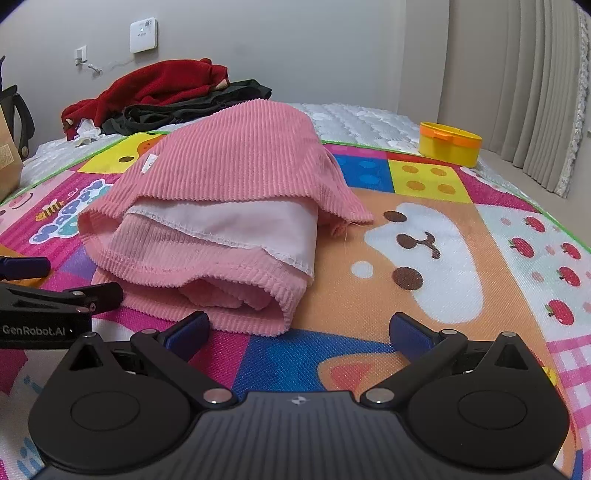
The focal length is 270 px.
distance from camera to the surface at <183, 238>	16.5 centimetres
farther object (the surface at <453, 67> | the surface at <258, 275>)	the surface at <453, 67>
depth of the surface at <501, 249>	20.9 centimetres
the surface at <387, 211> distance from viewpoint	25.3 centimetres
far object the surface at <210, 231> vs the surface at <218, 448>	the surface at <210, 231>
the surface at <501, 249> → the surface at <258, 275> length	22.4 centimetres
